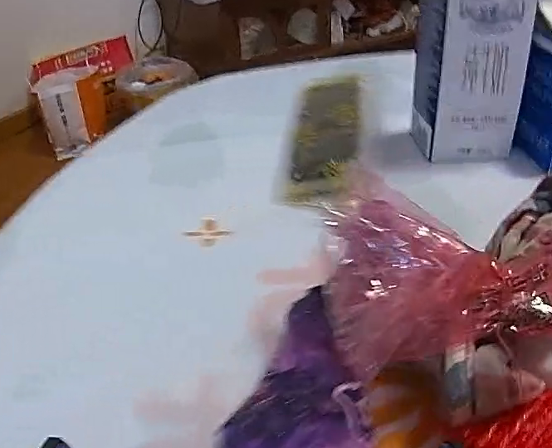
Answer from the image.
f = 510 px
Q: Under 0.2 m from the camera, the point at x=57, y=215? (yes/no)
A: no
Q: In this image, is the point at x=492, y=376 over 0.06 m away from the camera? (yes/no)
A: yes
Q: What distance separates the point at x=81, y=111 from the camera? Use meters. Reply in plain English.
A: The point at x=81, y=111 is at a depth of 1.468 m.
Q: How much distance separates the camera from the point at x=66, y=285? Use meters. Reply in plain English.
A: The distance from the camera to the point at x=66, y=285 is 0.209 m.
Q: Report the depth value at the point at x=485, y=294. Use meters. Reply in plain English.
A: The depth of the point at x=485, y=294 is 0.132 m.
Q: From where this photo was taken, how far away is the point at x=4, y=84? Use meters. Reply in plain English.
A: The distance from the camera to the point at x=4, y=84 is 1.667 m.
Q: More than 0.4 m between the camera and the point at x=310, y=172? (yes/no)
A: no
